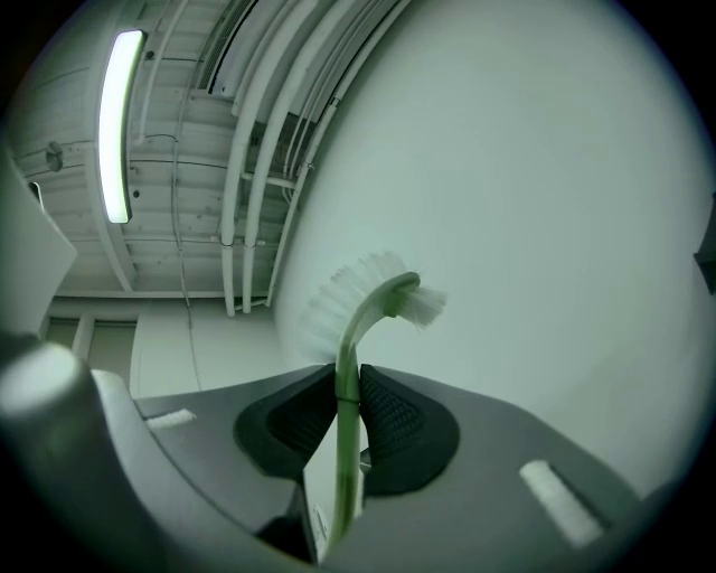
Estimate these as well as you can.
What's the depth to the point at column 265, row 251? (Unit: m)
Roughly 1.640 metres from the viewpoint.
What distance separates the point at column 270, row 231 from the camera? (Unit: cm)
Looks like 149.9 centimetres.
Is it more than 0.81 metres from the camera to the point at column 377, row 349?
no
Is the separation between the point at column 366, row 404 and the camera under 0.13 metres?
yes
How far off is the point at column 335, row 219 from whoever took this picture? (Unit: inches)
Somewhere near 31.4 inches.
